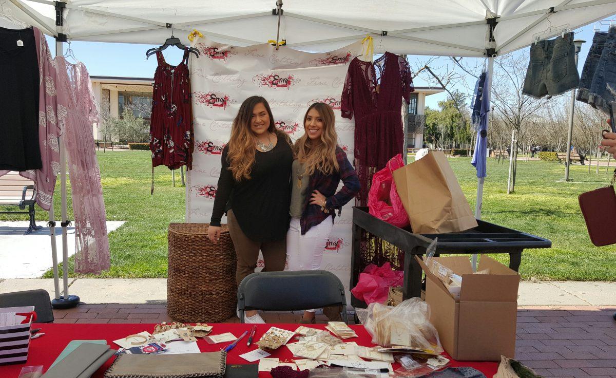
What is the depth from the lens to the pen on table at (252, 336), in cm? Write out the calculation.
Edge pixels: (254, 326), (248, 346)
Real span across the view ≈ 7.5 cm
Apparent span = √((254 - 248)² + (346 - 326)²) = 21 px
Focal length ≈ 430 px
Distance from the camera = focal length × real span / apparent span = 430 × 7.5 / 21 = 153.6 cm
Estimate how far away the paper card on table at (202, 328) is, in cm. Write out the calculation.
Edge pixels: (193, 327), (212, 329)
Real span across the view ≈ 6.7 cm
Apparent span = √((212 - 193)² + (329 - 327)²) = 19 px
Distance from the camera = focal length × real span / apparent span = 430 × 6.7 / 19 = 151.6 cm
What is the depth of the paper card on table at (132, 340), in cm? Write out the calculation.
Edge pixels: (115, 343), (151, 334)
Real span across the view ≈ 12.6 cm
Apparent span = √((151 - 115)² + (343 - 334)²) = 37 px
Distance from the camera = focal length × real span / apparent span = 430 × 12.6 / 37 = 146.4 cm
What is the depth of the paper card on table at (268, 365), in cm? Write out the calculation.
Edge pixels: (258, 364), (279, 364)
Real span across the view ≈ 6.5 cm
Apparent span = 279 - 258 = 21 px
Distance from the camera = focal length × real span / apparent span = 430 × 6.5 / 21 = 133.1 cm
